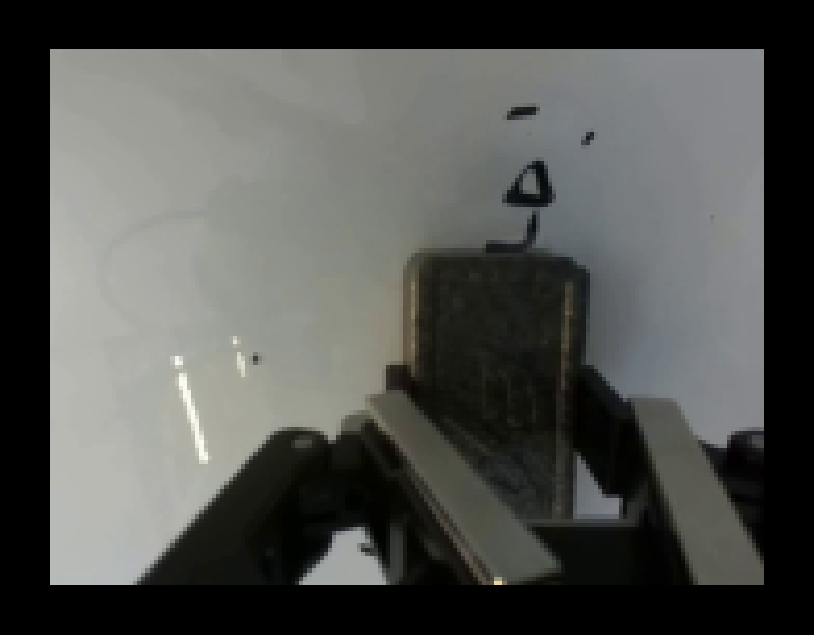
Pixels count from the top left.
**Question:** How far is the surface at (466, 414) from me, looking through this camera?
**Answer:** 15.9 centimetres

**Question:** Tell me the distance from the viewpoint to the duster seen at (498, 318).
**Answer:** 15.7 centimetres

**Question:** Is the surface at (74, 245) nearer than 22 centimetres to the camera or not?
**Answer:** Yes

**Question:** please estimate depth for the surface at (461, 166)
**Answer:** 17.3 centimetres

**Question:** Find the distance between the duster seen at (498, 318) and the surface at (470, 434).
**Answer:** 3.5 centimetres

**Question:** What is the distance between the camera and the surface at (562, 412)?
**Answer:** 16.0 centimetres

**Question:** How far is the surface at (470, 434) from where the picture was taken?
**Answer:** 15.9 centimetres

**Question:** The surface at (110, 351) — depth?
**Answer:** 16.6 centimetres

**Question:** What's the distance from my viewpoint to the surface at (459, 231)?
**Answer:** 17.7 centimetres

